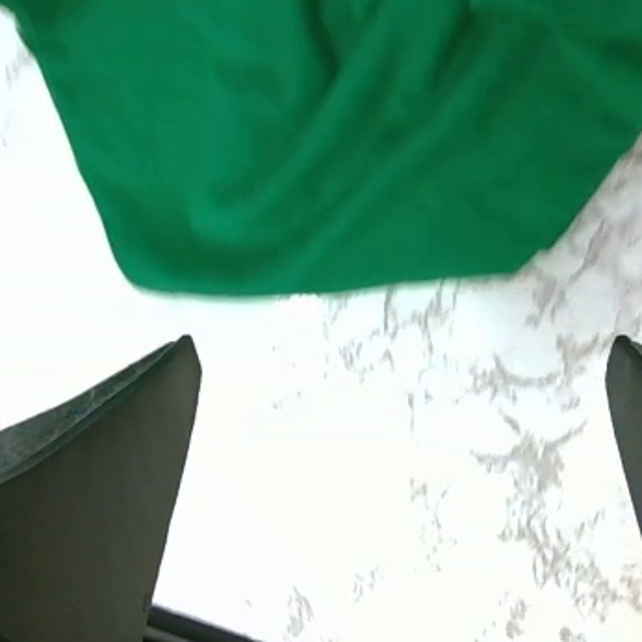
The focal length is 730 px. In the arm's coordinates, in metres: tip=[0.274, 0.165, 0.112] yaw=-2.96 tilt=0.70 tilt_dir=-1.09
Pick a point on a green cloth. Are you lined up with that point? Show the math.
Green cloth: at (349, 49)
Going straight down, the gripper lands at: (472, 267)
Gap right in the image: about -0.039 m
Gap up in the image: about 0.070 m
Image right, in the arm's axes = (cos(yaw), sin(yaw)) = (cos(-2.96), sin(-2.96)) = (-0.984, -0.181)
Image up, in the arm's axes = (-sin(yaw), cos(yaw)) = (0.181, -0.984)
Move = gap right * image right + gap up * image up = -0.039 * (-0.984, -0.181) + 0.070 * (0.181, -0.984) = (0.051, -0.062) m
New position = tip + move = (0.274, 0.165) + (0.051, -0.062) = (0.325, 0.103) m
Distance to move = sqrt(0.051^2 + (-0.062)^2) = 0.080 m
Lined up (within 0.02 m)? 0.080 >= 0.02, so no
